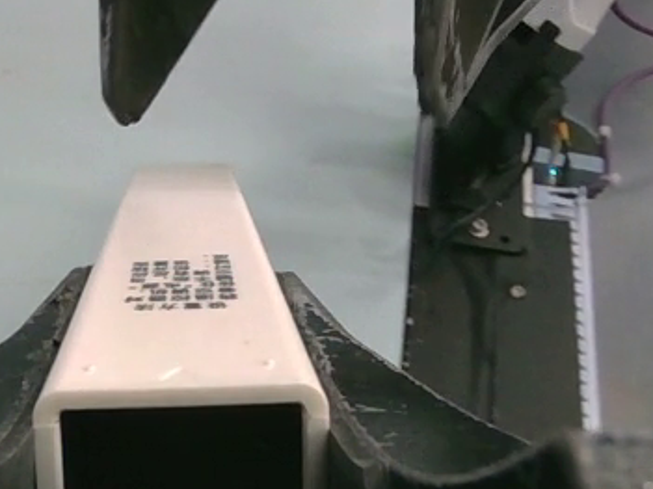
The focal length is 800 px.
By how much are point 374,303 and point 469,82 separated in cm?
41.6

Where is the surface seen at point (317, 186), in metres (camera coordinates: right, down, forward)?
(-0.009, -0.046, 0.641)

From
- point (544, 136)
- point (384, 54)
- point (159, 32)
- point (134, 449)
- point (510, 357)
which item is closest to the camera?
point (134, 449)

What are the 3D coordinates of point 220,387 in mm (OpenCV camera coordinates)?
(-11, 15, 82)

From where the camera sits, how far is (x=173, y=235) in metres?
0.142

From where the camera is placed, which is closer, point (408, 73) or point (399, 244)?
point (399, 244)

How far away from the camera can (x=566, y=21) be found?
527 millimetres

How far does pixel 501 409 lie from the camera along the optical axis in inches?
22.21

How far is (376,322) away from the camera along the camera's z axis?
0.588 metres

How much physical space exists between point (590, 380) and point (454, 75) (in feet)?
1.468

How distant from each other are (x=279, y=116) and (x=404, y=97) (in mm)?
109

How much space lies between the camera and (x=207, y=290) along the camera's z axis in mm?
111

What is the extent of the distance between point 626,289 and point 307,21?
1.145 ft

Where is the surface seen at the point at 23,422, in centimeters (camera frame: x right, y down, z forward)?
(-3.1, 1.8, 7.8)

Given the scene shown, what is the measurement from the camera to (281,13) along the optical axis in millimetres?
736

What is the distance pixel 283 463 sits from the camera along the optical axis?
8.4 cm

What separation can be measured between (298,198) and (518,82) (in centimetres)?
18.5

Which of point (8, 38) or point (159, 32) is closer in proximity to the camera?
point (159, 32)

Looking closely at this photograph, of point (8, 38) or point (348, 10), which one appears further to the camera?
point (348, 10)

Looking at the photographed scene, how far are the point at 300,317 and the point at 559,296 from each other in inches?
20.60

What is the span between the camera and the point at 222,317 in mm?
101

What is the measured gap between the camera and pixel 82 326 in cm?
9.7

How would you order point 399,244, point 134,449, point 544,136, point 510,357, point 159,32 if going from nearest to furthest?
point 134,449 → point 159,32 → point 510,357 → point 399,244 → point 544,136
